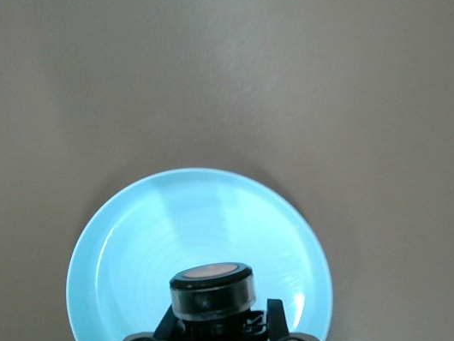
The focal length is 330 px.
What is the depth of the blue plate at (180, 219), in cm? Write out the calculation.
Actual size: about 17.5 cm
Opposite edges: (70, 266), (322, 250)
Apparent size = sqrt((322 - 70)^2 + (266 - 250)^2) = 253 px
Depth = focal length * actual size / apparent size = 330 * 17.5 / 253 = 22.8 cm
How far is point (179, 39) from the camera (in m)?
0.23
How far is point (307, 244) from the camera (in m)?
0.23
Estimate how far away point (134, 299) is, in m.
0.25
